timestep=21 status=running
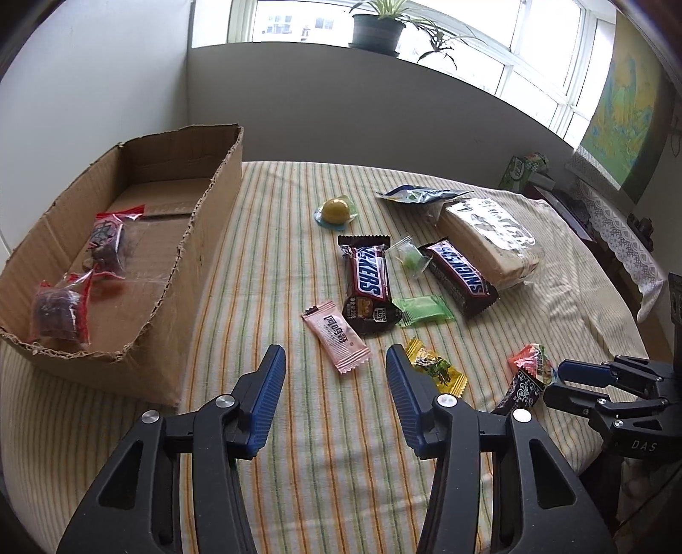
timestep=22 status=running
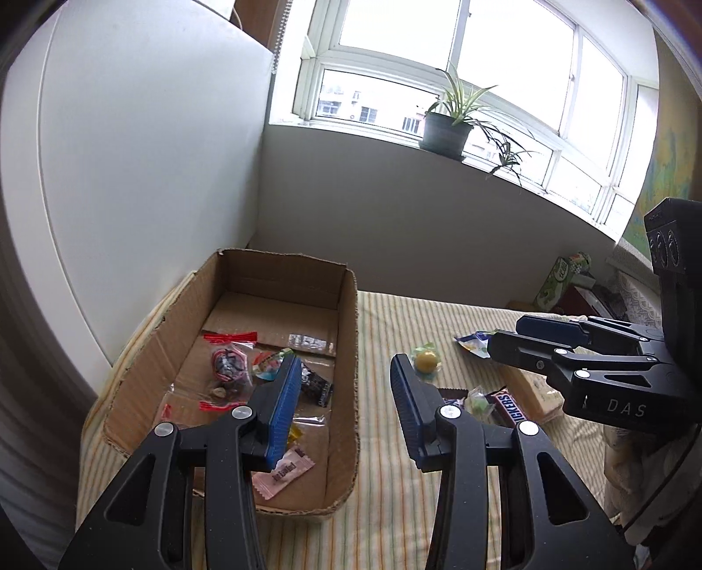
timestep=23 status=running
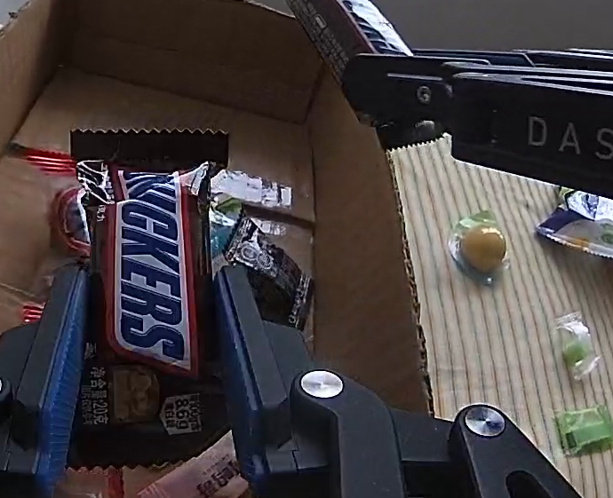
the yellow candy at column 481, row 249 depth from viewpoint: 0.288 metres.
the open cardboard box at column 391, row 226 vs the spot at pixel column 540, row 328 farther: The spot at pixel column 540, row 328.
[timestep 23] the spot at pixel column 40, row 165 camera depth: 0.225 metres.
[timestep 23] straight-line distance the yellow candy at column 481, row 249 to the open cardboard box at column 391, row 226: 0.111 metres.
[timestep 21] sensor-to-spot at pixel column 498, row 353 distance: 0.165 metres.
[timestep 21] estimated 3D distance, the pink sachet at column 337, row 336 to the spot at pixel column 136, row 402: 0.127 metres.
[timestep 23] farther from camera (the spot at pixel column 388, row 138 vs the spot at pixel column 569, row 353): The spot at pixel column 569, row 353.
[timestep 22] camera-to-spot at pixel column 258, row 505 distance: 0.141 metres.
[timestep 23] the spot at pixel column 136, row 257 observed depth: 0.114 metres.
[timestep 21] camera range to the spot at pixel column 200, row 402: 0.116 metres.
